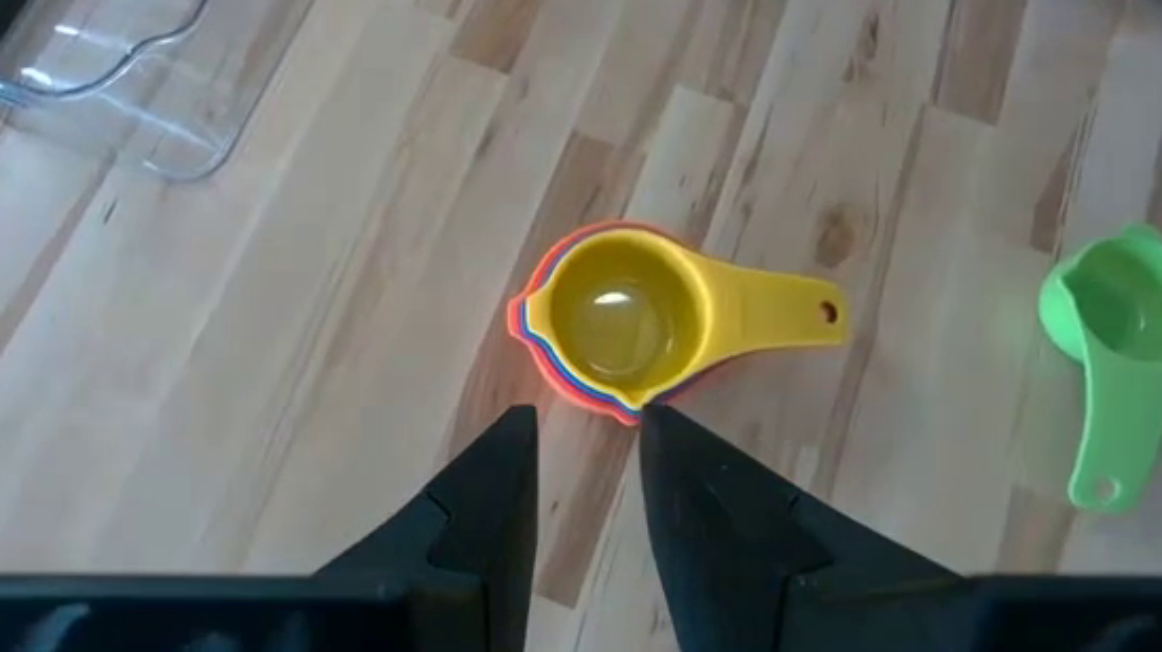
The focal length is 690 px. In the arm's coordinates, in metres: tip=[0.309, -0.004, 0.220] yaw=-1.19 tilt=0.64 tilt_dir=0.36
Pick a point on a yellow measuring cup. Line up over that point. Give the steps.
Yellow measuring cup: at (636, 312)
Going straight down, the gripper lands at: (551, 496)
Error right in the image ≈ 0.038 m
Error up in the image ≈ 0.079 m
Image right, in the arm's axes = (cos(yaw), sin(yaw)) = (cos(-1.19), sin(-1.19)) = (0.372, -0.928)
Image up, in the arm's axes = (-sin(yaw), cos(yaw)) = (0.928, 0.372)
Move = error right · image right + error up · image up = 0.038 · (0.372, -0.928) + 0.079 · (0.928, 0.372) = (0.087, -0.006) m
New position = tip + move = (0.309, -0.004) + (0.087, -0.006) = (0.396, -0.010) m
Distance to move = √(0.087² + (-0.006)²) = 0.087 m
Already lined up (within 0.02 m)? 0.087 ≥ 0.02, so no
